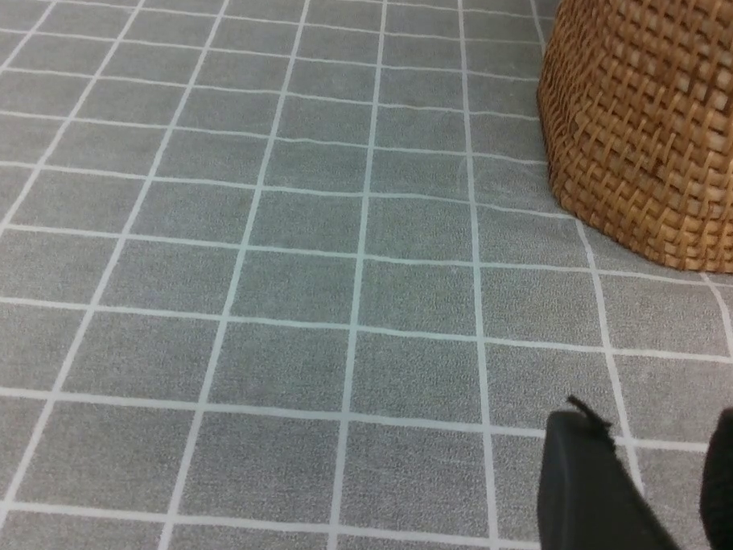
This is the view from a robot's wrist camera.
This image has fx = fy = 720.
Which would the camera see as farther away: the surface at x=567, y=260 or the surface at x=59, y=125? the surface at x=59, y=125
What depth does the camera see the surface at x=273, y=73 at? around 0.408 meters
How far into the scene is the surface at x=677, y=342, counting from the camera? around 0.281 meters
